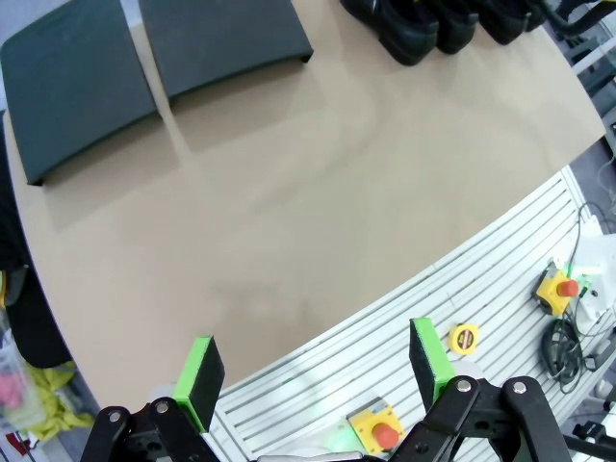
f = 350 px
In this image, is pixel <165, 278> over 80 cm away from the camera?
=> nope
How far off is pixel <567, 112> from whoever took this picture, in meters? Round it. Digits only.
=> 0.61
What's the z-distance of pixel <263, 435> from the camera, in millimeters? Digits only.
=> 555
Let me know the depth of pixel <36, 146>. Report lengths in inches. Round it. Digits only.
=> 14
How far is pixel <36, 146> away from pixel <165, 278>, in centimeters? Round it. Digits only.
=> 26
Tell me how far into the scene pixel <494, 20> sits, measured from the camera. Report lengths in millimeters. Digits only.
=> 560
